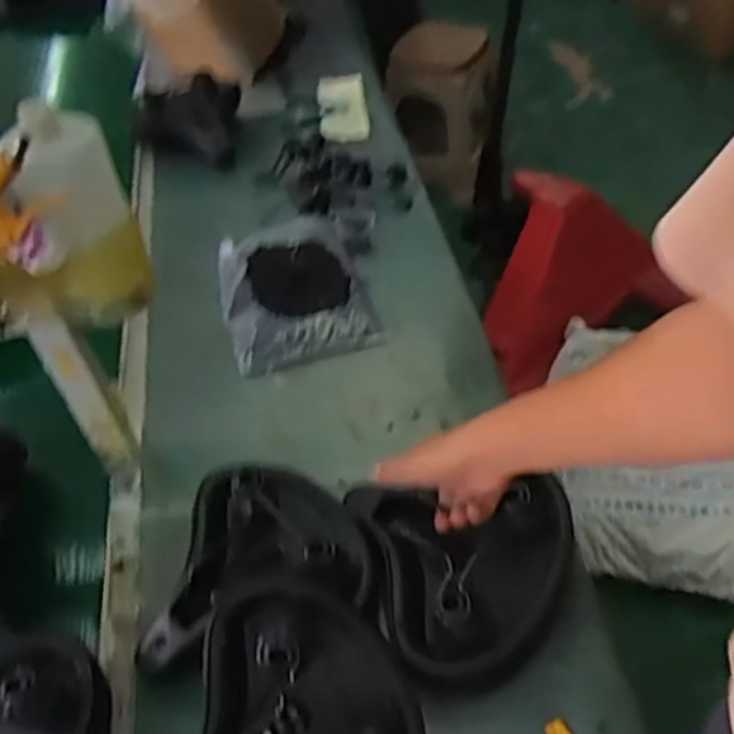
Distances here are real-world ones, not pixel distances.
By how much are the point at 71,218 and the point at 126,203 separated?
57 mm

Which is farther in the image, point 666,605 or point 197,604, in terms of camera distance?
point 666,605

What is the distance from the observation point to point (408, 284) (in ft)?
3.787

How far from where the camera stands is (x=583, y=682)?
0.731 m

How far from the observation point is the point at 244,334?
1.096m

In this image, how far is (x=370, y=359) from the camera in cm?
105.5

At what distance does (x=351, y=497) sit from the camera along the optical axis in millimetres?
850

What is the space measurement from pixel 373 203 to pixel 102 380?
60.3 centimetres

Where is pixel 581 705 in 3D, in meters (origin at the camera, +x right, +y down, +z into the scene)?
(0.206, 0.325, 0.717)

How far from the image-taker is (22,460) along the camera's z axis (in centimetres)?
102.4

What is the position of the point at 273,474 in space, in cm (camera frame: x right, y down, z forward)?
(-10.8, 12.4, 85.8)

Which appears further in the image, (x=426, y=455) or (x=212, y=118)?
(x=212, y=118)

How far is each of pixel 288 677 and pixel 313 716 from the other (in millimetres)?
44

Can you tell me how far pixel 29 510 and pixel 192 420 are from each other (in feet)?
0.880

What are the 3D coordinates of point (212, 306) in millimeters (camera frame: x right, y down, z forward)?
(-237, -93, 1144)

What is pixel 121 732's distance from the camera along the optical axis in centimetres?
73.7

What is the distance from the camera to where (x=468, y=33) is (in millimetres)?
2296

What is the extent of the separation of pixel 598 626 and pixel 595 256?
132.2cm

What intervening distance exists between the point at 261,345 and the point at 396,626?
1.596 ft

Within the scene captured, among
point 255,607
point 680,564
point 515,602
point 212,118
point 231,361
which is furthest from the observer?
point 212,118

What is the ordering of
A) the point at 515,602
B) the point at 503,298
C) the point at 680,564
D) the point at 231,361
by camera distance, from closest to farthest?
the point at 515,602
the point at 231,361
the point at 680,564
the point at 503,298

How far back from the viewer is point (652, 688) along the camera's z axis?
135.2 cm

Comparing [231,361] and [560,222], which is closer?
[231,361]
